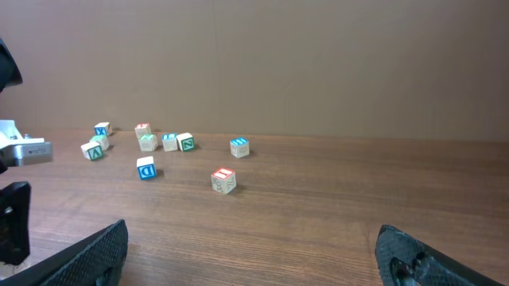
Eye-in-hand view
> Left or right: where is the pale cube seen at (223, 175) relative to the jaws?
Left
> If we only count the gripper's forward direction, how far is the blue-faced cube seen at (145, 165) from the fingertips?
Approximately 34.4 cm
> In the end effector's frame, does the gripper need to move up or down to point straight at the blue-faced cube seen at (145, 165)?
Down
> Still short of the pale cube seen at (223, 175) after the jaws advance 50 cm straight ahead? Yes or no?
No
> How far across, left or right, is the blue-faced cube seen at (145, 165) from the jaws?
20.0 cm to the left
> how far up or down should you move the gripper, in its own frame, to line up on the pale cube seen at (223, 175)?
15.7 cm down
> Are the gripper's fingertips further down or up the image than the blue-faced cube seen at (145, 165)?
Down
